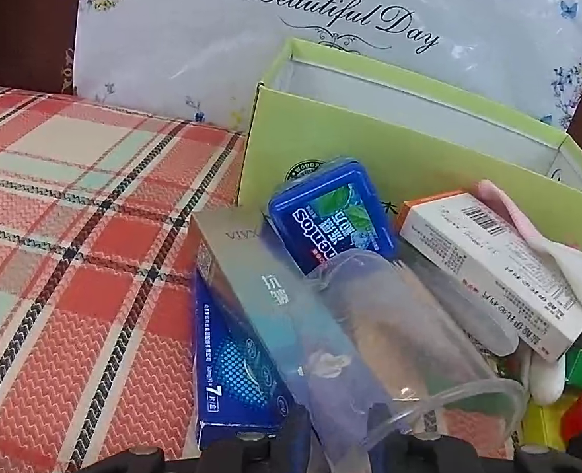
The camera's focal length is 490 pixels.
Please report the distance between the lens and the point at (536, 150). 42.4 centimetres
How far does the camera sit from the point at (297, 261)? 25.0 centimetres
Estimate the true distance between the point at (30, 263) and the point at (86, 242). 3.6 centimetres
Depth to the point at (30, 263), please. 24.4 centimetres
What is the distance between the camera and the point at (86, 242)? 26.8 centimetres
